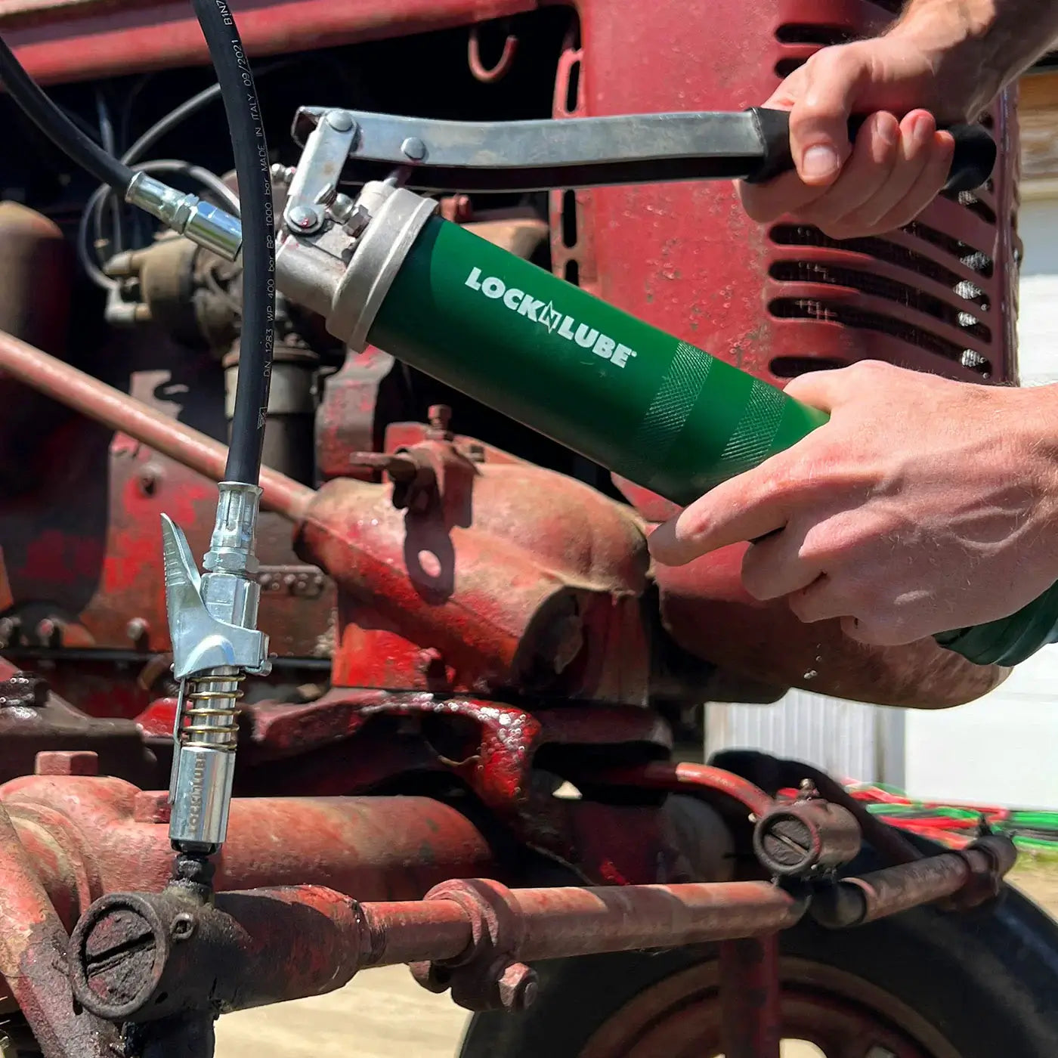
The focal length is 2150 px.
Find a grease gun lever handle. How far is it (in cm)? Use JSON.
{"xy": [589, 150], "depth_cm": 93.4}
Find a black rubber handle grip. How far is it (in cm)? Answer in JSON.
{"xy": [962, 162], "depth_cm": 106.2}
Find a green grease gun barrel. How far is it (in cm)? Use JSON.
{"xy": [573, 369], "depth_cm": 87.6}
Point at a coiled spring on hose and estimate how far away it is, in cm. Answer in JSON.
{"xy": [211, 711], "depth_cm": 77.3}
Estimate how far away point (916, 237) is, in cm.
120.9
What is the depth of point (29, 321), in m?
1.394
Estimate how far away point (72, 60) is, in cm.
140.6
